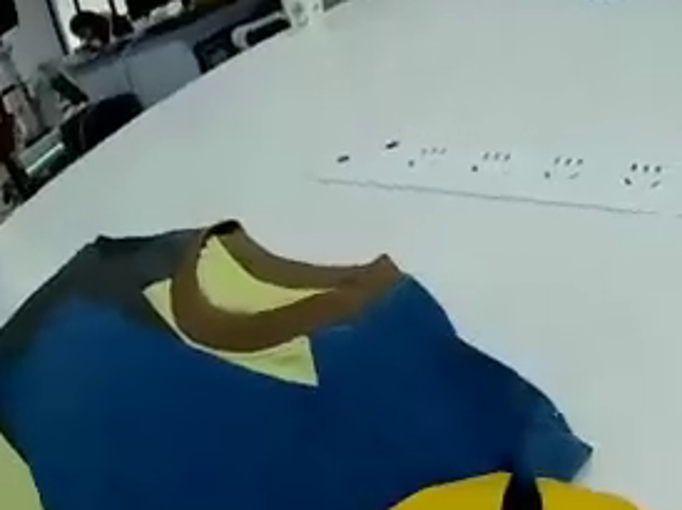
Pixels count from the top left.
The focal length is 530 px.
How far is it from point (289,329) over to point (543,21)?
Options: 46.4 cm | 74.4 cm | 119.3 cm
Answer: 46.4 cm
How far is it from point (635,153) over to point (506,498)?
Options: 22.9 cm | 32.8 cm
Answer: 22.9 cm
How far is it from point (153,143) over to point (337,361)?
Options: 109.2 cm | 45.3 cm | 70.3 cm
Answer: 45.3 cm
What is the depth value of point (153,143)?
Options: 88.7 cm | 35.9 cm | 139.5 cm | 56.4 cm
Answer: 56.4 cm
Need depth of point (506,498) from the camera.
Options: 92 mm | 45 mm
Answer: 92 mm
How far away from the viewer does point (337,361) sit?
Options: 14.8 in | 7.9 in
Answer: 7.9 in
